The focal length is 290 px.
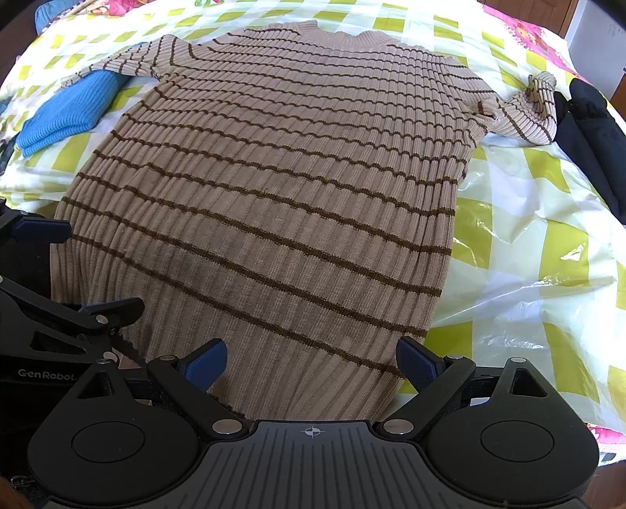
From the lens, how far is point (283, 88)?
27.5cm

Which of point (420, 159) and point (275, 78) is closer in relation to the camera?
point (420, 159)

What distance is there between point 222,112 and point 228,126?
2.8cm

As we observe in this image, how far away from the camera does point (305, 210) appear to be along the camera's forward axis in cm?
20.0

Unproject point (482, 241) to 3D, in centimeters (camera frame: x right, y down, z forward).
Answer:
(12.7, -2.2, 19.5)

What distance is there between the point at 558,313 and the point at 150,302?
30.0 centimetres

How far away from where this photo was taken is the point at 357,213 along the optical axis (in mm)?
198

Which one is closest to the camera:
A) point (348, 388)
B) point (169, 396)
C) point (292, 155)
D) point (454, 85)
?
point (169, 396)

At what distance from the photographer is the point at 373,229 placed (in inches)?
7.67

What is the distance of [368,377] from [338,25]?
537 mm

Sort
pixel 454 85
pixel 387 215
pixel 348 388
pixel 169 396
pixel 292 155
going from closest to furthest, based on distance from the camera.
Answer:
pixel 169 396, pixel 348 388, pixel 387 215, pixel 292 155, pixel 454 85

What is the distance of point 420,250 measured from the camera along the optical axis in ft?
0.635

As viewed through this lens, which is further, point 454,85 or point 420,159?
point 454,85

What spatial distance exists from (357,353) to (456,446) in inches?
5.11

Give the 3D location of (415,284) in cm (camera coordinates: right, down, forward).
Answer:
(6.7, 0.9, 18.6)

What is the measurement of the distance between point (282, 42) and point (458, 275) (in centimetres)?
39.6

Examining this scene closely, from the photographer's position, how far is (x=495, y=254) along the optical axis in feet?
0.627

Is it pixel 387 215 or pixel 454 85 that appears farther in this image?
pixel 454 85

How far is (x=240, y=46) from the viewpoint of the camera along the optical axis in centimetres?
32.7

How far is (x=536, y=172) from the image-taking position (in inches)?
8.67

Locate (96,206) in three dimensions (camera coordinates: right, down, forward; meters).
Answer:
(-0.200, -0.058, 0.209)

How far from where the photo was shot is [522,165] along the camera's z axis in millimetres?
227

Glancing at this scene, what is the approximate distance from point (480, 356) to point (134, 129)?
1.202 feet
